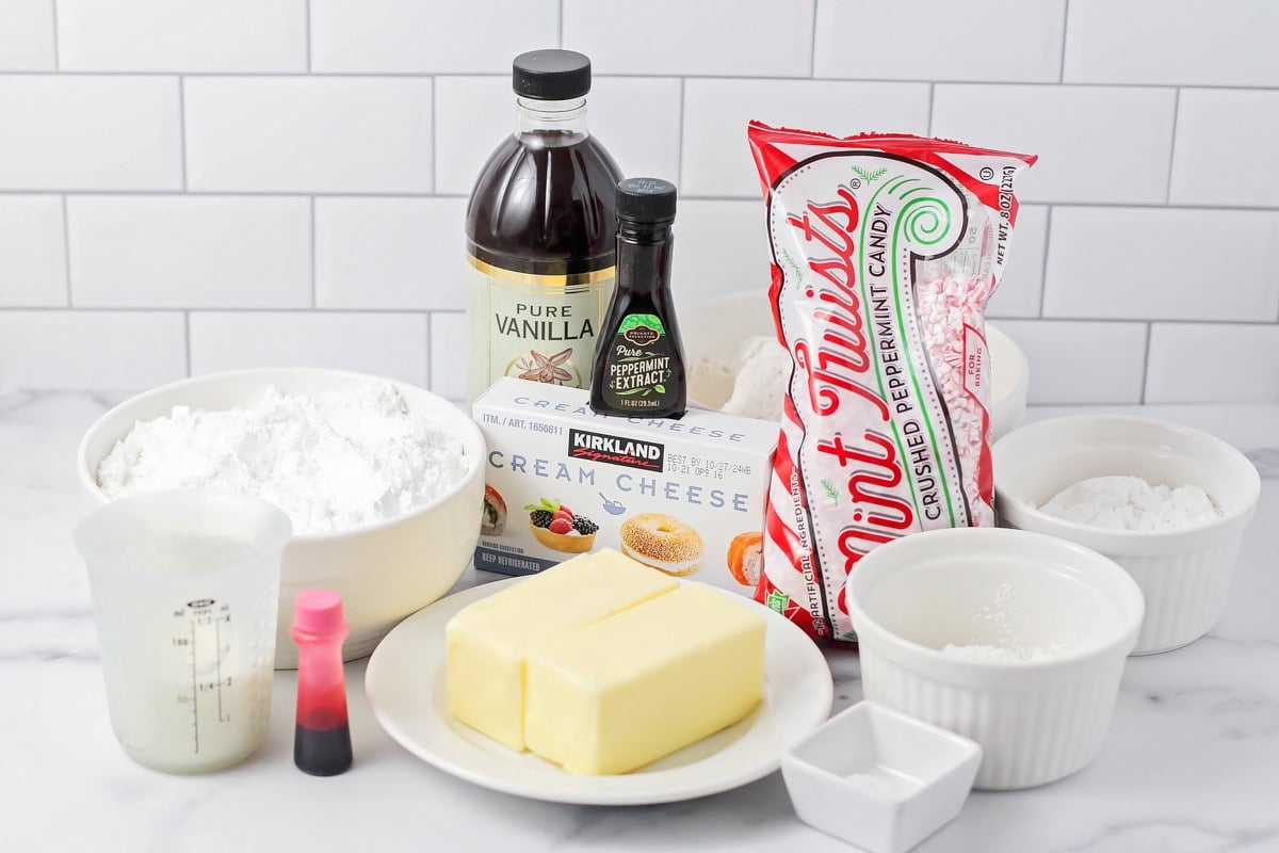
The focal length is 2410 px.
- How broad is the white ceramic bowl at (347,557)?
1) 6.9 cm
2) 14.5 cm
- 2
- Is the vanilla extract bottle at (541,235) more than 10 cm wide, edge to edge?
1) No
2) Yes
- 1
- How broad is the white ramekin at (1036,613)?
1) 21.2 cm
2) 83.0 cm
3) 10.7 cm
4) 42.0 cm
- 3
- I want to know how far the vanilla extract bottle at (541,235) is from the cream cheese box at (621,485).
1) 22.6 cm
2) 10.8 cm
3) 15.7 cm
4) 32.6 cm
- 2
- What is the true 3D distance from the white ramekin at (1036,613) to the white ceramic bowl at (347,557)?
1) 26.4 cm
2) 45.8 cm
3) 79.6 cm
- 1
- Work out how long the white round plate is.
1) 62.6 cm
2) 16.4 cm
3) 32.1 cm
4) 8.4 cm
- 2
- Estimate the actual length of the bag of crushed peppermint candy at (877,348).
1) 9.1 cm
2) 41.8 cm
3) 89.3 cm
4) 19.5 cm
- 4
